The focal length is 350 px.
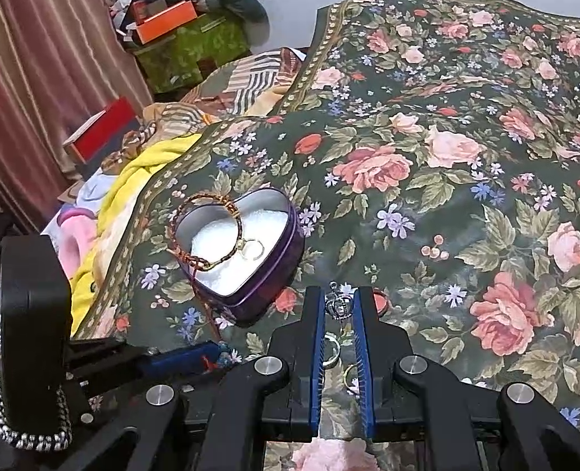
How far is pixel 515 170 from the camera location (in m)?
0.236

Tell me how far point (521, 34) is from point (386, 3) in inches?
11.30

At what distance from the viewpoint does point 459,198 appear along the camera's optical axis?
0.226 m

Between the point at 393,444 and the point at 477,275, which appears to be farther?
the point at 477,275

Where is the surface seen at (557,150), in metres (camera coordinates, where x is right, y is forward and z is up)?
(0.299, 0.298, 0.093)

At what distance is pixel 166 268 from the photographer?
297 millimetres

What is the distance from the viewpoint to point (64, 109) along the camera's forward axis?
142.8 cm

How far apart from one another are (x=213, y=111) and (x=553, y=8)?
1.355 meters

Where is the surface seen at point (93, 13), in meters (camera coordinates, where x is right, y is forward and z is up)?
(-1.080, 1.326, 1.113)

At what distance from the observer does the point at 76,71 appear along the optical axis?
1.405 meters

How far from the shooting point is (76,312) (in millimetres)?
434

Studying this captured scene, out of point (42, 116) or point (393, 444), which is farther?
point (42, 116)

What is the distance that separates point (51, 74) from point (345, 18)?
1.559 meters

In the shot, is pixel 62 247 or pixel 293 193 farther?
pixel 62 247

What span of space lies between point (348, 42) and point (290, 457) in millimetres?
638

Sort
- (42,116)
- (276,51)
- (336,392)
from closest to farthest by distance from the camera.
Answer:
(336,392)
(276,51)
(42,116)

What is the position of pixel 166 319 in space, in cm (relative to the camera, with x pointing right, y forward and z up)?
(-9.7, 25.4, -6.6)

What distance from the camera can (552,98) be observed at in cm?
41.7

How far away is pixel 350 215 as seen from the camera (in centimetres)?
25.8

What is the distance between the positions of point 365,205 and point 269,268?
8.4 centimetres

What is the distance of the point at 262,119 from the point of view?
39.7 centimetres

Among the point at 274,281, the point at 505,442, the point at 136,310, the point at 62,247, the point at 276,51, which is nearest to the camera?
the point at 505,442

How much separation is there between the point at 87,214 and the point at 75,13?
142.2 cm
